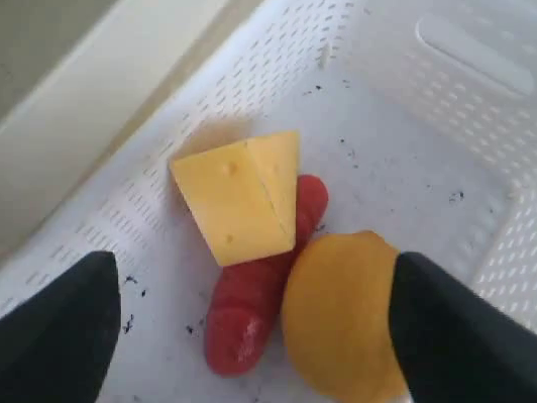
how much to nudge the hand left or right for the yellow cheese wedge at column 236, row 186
I'd say 0.3 inches to the left.
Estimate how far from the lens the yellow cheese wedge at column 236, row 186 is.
I'd estimate 7.4 inches.
